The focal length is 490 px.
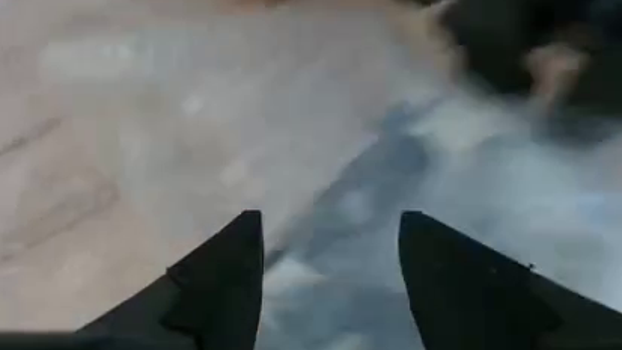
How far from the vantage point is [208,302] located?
0.213 feet

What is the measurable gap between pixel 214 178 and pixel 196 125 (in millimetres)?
36

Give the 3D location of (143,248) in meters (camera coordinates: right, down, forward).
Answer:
(-0.080, 0.035, 0.233)

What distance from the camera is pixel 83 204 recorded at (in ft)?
0.81

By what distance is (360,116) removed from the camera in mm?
258

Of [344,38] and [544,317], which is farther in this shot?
[344,38]

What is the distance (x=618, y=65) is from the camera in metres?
0.13

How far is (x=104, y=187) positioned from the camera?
25.0 centimetres

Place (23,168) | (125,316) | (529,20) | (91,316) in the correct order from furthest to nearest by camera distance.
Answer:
(23,168) > (91,316) > (529,20) > (125,316)

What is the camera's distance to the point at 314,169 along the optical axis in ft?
0.81

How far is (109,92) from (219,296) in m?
0.25

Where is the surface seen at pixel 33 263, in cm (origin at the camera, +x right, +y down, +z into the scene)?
(-13.5, 4.3, 23.4)

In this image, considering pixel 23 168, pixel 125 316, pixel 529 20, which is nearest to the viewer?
pixel 125 316

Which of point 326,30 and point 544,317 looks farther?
point 326,30

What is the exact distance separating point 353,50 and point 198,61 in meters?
0.09

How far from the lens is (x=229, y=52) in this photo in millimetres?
289

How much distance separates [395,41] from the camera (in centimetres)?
28.0

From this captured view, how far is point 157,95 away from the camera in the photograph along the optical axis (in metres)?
0.28

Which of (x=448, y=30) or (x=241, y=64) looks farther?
(x=241, y=64)

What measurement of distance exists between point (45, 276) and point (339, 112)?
16.7cm

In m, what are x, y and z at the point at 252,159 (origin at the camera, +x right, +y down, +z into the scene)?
(-0.030, -0.008, 0.252)

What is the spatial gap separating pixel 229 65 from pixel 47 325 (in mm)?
164

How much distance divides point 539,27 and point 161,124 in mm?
196
